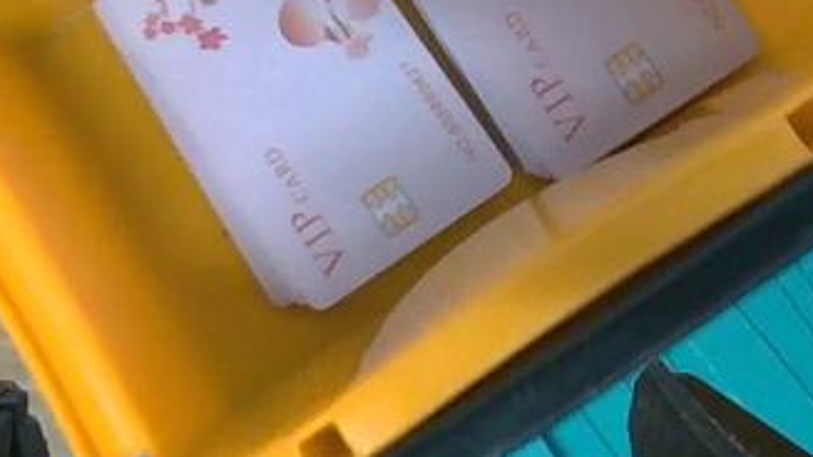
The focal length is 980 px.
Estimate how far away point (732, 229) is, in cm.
14.3
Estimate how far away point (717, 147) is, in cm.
14.6
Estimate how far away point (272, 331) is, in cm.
22.1
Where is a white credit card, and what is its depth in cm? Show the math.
Position in the image: (321, 130)
Endpoints: (189, 164), (404, 19)
Size in the image = √((404 - 189)² + (164 - 19)²) = 259 px
Physical size ≈ 5.9 cm
Distance = focal length × physical size / size in the image = 980 × 5.9 / 259 = 22.3 cm
